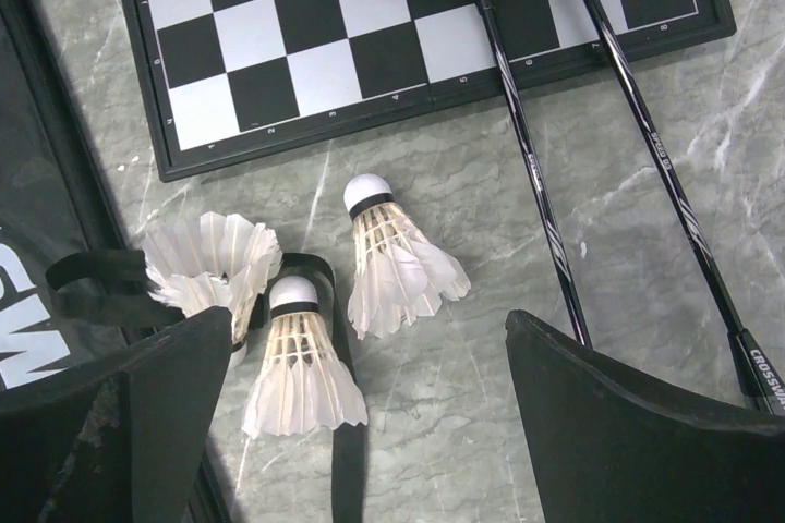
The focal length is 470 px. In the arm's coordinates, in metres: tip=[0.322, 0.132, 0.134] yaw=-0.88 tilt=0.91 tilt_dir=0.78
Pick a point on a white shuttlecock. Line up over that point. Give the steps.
White shuttlecock: pixel (305, 397)
Spot straight below the gripper: (389, 305)
Error right in the image ≈ -0.041 m
Error up in the image ≈ -0.044 m
Image right, in the arm's axes = (cos(yaw), sin(yaw)) = (cos(-0.88), sin(-0.88)) = (0.637, -0.771)
Image up, in the arm's axes = (-sin(yaw), cos(yaw)) = (0.771, 0.637)
Move = error right × image right + error up × image up = -0.041 × (0.637, -0.771) + (-0.044) × (0.771, 0.637) = (-0.060, 0.004) m
New position = tip + move = (0.322, 0.132) + (-0.060, 0.004) = (0.262, 0.136) m
Length of the move = √((-0.060)² + 0.004²) = 0.060 m
Lined up to begin with (within 0.02 m)? 0.060 ≥ 0.02, so no
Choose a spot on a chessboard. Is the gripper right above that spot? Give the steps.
Chessboard: pixel (274, 75)
Spot straight below the gripper: (389, 305)
Error right in the image ≈ -0.068 m
Error up in the image ≈ 0.125 m
Image right, in the arm's axes = (cos(yaw), sin(yaw)) = (cos(-0.88), sin(-0.88)) = (0.637, -0.771)
Image up, in the arm's axes = (-sin(yaw), cos(yaw)) = (0.771, 0.637)
Move = error right × image right + error up × image up = -0.068 × (0.637, -0.771) + 0.125 × (0.771, 0.637) = (0.053, 0.132) m
New position = tip + move = (0.322, 0.132) + (0.053, 0.132) = (0.375, 0.264) m
Length of the move = √(0.053² + 0.132²) = 0.142 m
Lined up (within 0.02 m)? 0.142 ≥ 0.02, so no
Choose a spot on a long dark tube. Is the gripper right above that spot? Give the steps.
Long dark tube: pixel (768, 397)
Spot straight below the gripper: (389, 305)
Error right in the image ≈ 0.180 m
Error up in the image ≈ -0.045 m
Image right, in the arm's axes = (cos(yaw), sin(yaw)) = (cos(-0.88), sin(-0.88)) = (0.637, -0.771)
Image up, in the arm's axes = (-sin(yaw), cos(yaw)) = (0.771, 0.637)
Move = error right × image right + error up × image up = 0.180 × (0.637, -0.771) + (-0.045) × (0.771, 0.637) = (0.080, -0.167) m
New position = tip + move = (0.322, 0.132) + (0.080, -0.167) = (0.402, -0.035) m
Length of the move = √(0.080² + (-0.167)²) = 0.185 m
Lined up (within 0.02 m)? 0.185 ≥ 0.02, so no
